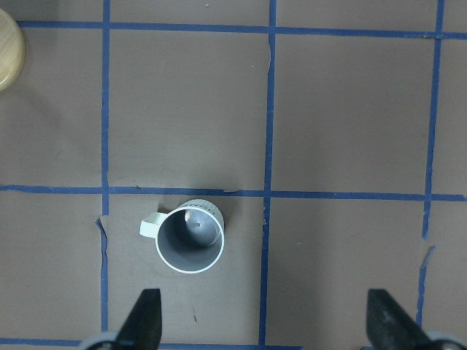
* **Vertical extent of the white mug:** 85 millimetres
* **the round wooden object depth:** 463 millimetres
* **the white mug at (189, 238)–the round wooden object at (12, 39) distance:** 371 millimetres
